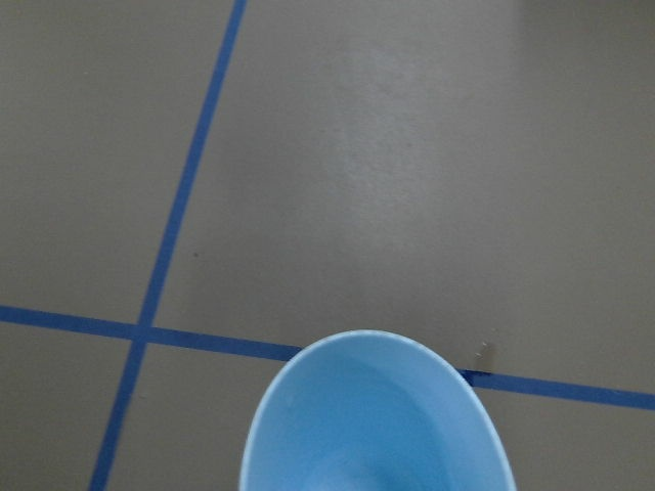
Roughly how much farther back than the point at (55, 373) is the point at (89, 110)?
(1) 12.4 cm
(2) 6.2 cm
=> 2
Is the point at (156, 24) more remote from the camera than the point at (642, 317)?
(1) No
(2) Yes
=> 2
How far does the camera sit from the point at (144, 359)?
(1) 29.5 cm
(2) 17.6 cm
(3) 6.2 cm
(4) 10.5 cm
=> 1
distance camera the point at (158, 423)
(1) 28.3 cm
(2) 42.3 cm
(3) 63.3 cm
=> 1
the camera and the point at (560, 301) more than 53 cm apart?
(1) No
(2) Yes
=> 1
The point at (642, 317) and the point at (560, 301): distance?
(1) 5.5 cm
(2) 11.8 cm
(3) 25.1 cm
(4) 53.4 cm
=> 1
